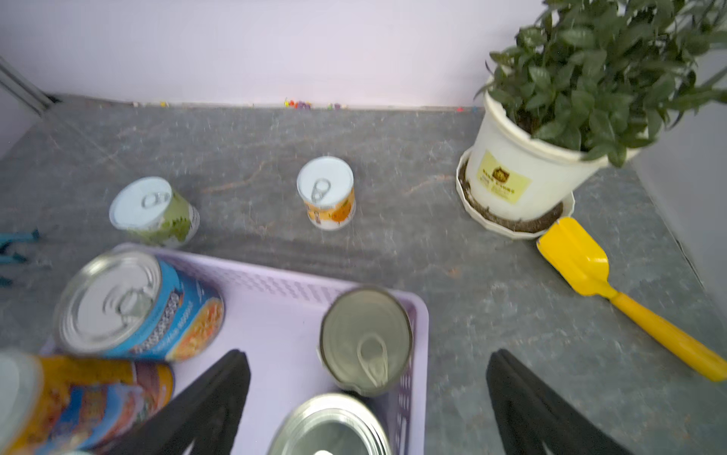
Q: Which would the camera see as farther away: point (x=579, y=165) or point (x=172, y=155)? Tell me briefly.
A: I think point (x=172, y=155).
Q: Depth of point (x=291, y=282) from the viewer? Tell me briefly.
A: It's roughly 26.4 centimeters from the lens.
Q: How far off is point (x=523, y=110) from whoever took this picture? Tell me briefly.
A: About 27.2 centimeters from the camera.
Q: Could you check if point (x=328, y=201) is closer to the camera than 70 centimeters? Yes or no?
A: yes
